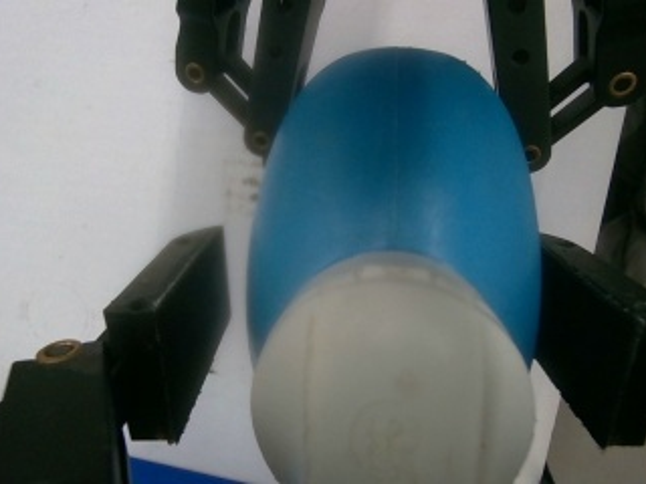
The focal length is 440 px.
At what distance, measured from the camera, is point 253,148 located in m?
0.10

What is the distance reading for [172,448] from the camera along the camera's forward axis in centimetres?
34.4

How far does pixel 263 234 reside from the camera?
0.08 meters

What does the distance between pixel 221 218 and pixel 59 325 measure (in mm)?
156

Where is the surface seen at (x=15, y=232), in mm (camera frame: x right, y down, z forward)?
(-236, -7, 335)

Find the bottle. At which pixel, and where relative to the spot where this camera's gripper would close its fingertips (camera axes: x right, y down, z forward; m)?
[392, 202], offset (0.000, -0.013, -0.048)

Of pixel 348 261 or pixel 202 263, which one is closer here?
pixel 348 261

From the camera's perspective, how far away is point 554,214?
0.30 meters

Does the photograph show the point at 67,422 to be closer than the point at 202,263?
Yes

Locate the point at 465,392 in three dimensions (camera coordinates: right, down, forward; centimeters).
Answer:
(1.3, 1.4, 4.0)

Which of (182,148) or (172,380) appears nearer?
(172,380)

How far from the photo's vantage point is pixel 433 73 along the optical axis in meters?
0.08

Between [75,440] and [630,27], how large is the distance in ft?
0.35

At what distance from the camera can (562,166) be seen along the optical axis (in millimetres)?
301

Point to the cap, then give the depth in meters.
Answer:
(392,402), 0.040 meters

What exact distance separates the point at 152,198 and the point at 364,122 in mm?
281

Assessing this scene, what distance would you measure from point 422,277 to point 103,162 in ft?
1.09

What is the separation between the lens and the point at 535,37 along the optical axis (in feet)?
0.25

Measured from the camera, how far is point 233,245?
323 mm
